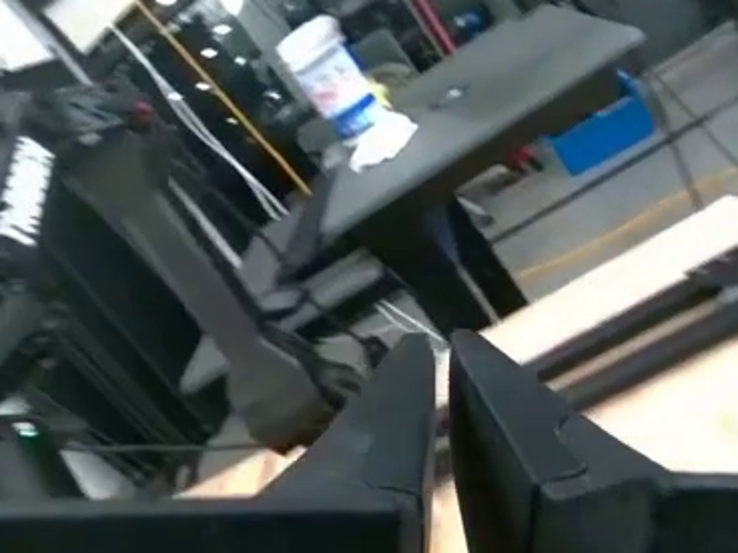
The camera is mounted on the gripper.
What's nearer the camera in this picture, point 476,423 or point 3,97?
point 476,423

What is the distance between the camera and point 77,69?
3.00 metres

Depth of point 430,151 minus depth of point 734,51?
-2.08 metres

